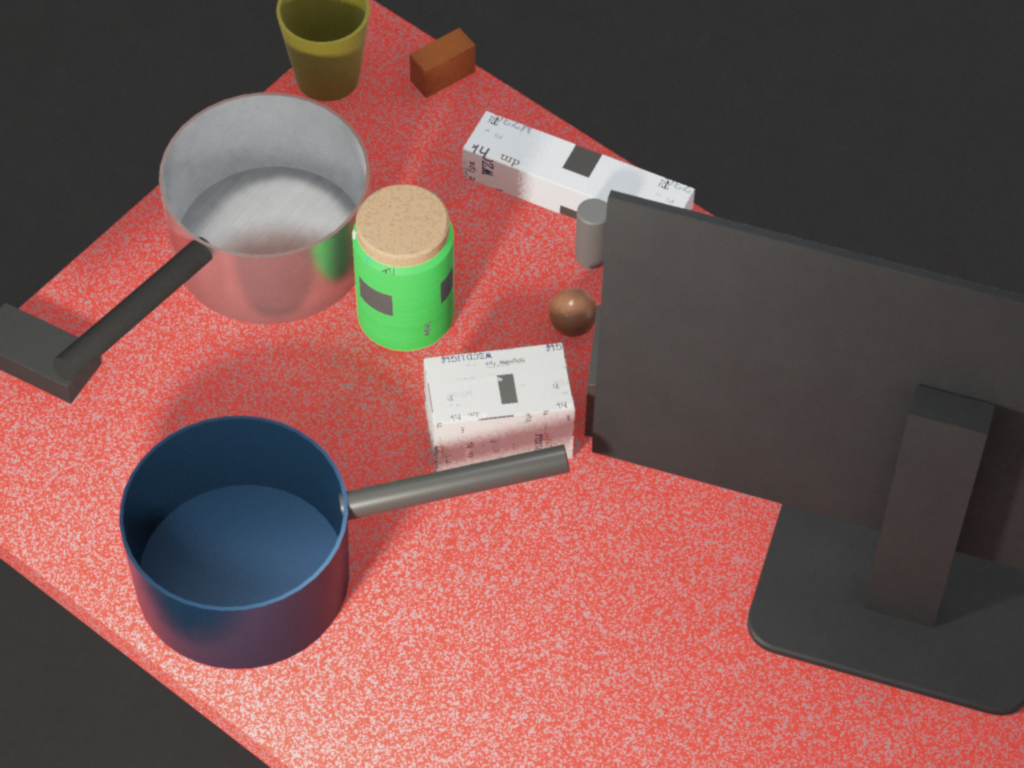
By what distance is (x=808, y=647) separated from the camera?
2.090 meters

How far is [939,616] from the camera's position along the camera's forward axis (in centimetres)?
210.6

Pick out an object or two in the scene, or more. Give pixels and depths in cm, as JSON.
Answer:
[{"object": "pot", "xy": [264, 533], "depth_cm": 214.8}, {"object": "jar", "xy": [404, 267], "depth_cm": 215.7}]

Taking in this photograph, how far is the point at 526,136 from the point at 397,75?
6.08 inches

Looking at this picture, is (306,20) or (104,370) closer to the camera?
(104,370)

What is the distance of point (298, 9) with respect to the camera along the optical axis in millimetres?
2374

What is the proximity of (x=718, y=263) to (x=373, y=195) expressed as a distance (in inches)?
16.05

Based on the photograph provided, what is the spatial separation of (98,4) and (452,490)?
1.615 meters

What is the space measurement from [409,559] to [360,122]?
1.440 feet

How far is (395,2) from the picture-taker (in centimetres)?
349.9

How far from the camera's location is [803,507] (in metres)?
2.071

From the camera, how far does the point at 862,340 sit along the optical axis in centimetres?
188.0

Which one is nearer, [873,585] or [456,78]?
[873,585]

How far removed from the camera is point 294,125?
230.5 centimetres

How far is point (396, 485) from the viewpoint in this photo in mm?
2059

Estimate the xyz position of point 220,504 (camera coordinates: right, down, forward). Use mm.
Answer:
(-228, 94, 2163)

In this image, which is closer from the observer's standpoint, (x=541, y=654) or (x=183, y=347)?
(x=541, y=654)

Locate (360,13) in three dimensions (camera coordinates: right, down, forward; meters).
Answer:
(-0.130, -0.317, 2.365)
